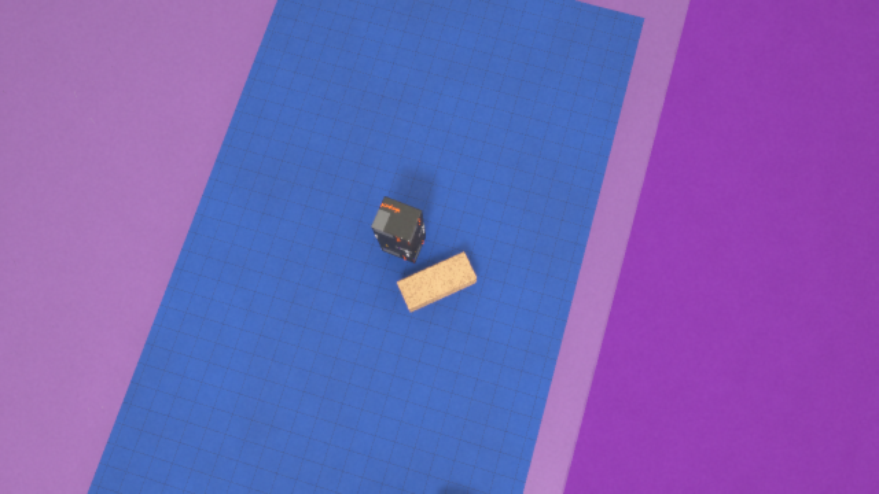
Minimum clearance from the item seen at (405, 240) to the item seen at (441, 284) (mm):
10
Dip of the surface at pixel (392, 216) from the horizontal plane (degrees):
0
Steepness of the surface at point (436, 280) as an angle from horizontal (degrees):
0
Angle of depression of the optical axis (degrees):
78
